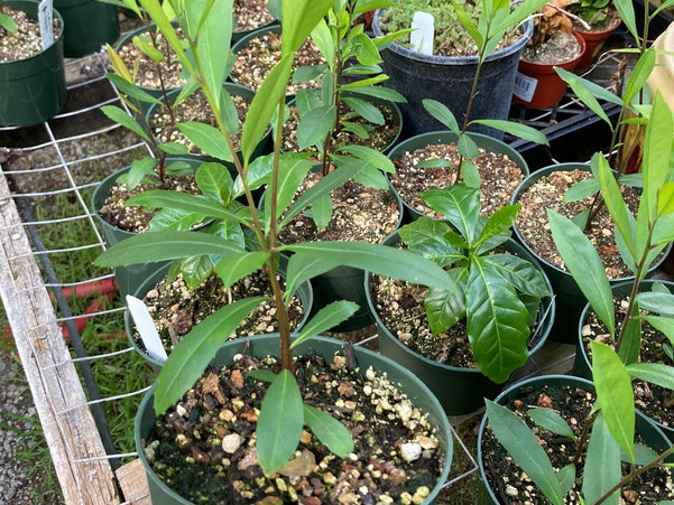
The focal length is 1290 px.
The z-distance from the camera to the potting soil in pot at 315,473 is 0.766m.
